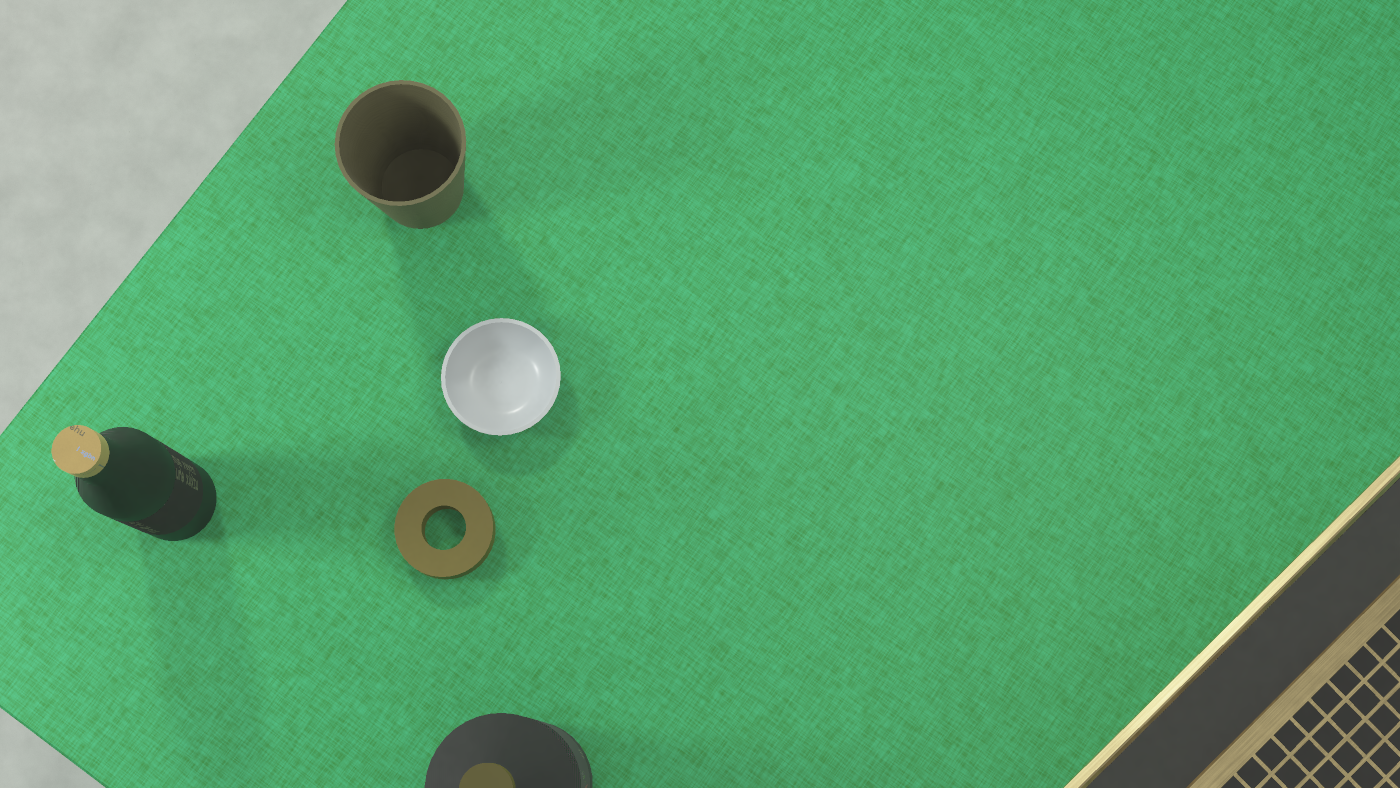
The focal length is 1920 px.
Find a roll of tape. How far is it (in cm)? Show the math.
Position in the image: (418, 518)
Endpoints: (409, 493), (480, 564)
Size in pixels = sqrt((480 - 409)^2 + (564 - 493)^2) = 100 px
Actual size ≈ 7.3 cm
Distance from the camera = focal length * actual size / size in pixels = 1920 * 7.3 / 100 = 140.2 cm
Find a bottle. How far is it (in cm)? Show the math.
Position in the image: (137, 480)
Endpoints: (112, 518), (153, 438)
Size in pixels = sqrt((153 - 112)^2 + (518 - 438)^2) = 90 px
Actual size ≈ 5.8 cm
Distance from the camera = focal length * actual size / size in pixels = 1920 * 5.8 / 90 = 123.7 cm
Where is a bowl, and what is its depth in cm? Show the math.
Position in the image: (500, 376)
Endpoints: (441, 376), (560, 376)
Size in pixels = 560 - 441 = 119 px
Actual size ≈ 8.6 cm
Distance from the camera = focal length * actual size / size in pixels = 1920 * 8.6 / 119 = 138.8 cm
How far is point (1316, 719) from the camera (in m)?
1.360
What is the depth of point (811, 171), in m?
1.446
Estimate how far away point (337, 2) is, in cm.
237.4
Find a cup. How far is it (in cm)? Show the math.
Position in the image: (404, 152)
Endpoints: (400, 80), (400, 223)
Size in pixels = 223 - 80 = 143 px
Actual size ≈ 10.0 cm
Distance from the camera = focal length * actual size / size in pixels = 1920 * 10.0 / 143 = 134.3 cm
